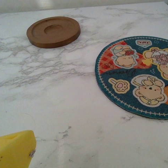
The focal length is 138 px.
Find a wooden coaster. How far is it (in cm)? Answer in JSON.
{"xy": [54, 31], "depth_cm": 29.2}
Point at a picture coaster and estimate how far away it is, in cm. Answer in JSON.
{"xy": [154, 75], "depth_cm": 21.2}
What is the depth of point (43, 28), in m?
0.29
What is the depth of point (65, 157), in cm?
14.3
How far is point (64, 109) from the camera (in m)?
0.18
